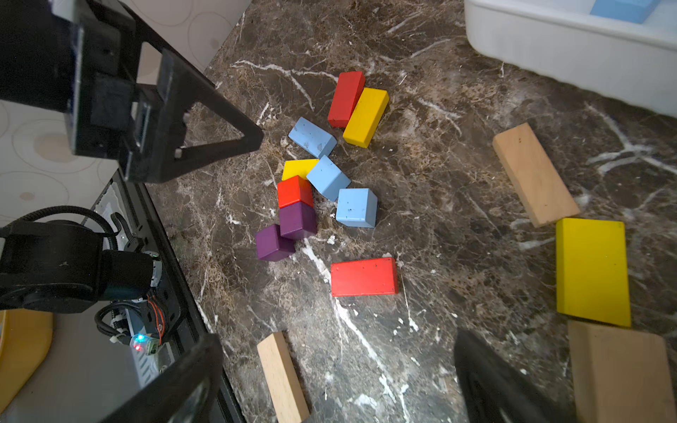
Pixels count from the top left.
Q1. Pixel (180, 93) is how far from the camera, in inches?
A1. The depth is 4.8 in.

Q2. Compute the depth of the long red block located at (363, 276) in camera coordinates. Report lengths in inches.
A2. Depth: 8.5 in.

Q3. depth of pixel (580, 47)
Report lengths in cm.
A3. The camera is 15.8 cm from pixel (580, 47).

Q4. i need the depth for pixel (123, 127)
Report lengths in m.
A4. About 0.128 m.

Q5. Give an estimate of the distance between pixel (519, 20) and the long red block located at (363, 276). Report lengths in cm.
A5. It's about 21.7 cm.

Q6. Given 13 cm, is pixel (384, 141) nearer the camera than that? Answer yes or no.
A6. No

